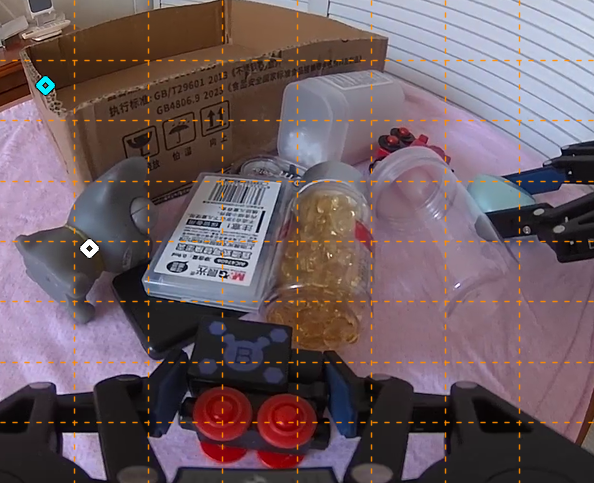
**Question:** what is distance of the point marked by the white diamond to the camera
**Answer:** The distance between the camera and the point marked by the white diamond comes out to 15.9 centimetres.

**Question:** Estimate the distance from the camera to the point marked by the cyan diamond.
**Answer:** The depth of the point marked by the cyan diamond is 18.8 centimetres.

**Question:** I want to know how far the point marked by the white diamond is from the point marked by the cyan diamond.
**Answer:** The Euclidean distance from the point marked by the white diamond to the point marked by the cyan diamond measures 11.6 centimetres.

